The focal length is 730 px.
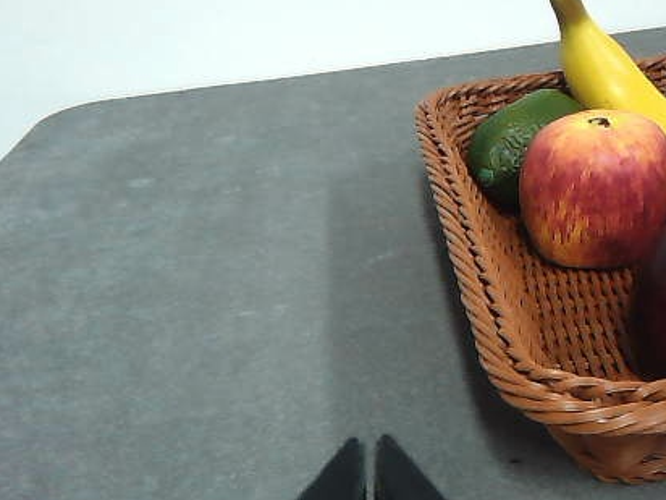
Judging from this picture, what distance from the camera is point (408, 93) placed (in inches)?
25.05

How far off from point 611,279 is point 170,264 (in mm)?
242

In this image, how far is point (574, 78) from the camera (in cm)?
40.7

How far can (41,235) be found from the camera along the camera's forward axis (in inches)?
19.03

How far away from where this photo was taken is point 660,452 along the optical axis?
0.743ft

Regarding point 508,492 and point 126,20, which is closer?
point 508,492

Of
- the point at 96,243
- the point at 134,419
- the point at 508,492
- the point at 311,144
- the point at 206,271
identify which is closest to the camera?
the point at 508,492

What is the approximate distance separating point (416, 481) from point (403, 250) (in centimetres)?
30.9

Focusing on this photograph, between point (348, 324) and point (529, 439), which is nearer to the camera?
point (529, 439)

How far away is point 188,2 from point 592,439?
56.6cm

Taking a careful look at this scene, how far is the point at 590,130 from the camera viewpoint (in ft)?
1.06

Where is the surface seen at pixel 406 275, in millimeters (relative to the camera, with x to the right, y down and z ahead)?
(39, 14, 385)

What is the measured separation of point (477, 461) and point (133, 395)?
156 millimetres

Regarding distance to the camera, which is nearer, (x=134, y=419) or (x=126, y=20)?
(x=134, y=419)

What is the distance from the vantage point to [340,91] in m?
0.66

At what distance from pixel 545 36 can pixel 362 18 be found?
176mm

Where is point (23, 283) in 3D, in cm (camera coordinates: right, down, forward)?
(-17.7, 2.0, 43.3)

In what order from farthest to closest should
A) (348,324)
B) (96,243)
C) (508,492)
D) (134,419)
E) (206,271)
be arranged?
(96,243) > (206,271) > (348,324) > (134,419) > (508,492)

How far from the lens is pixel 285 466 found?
11.04 inches

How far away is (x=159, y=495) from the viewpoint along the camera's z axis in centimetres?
27.7

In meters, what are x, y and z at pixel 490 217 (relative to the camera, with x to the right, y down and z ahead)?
(0.082, -0.017, 0.379)

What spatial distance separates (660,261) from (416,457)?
4.56 inches

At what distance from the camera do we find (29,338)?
0.38 meters
